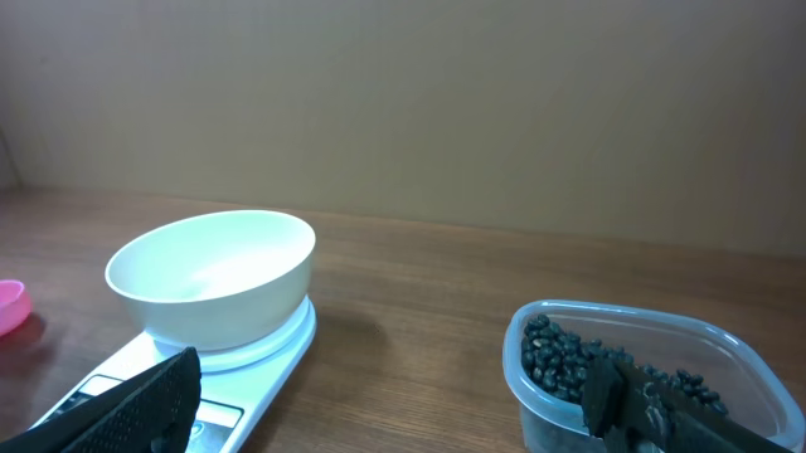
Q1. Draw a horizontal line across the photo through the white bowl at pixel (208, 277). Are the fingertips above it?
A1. no

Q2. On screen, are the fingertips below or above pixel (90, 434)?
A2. above

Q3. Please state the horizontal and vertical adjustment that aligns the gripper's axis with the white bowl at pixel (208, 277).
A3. left: 191 millimetres; down: 143 millimetres

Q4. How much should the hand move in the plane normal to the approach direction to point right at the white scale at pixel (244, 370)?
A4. left: 124 millimetres; down: 168 millimetres

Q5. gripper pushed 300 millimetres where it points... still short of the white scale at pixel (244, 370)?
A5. no

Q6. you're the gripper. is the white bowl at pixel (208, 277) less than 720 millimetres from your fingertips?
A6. yes

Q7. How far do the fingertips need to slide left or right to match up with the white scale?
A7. left: 124 millimetres

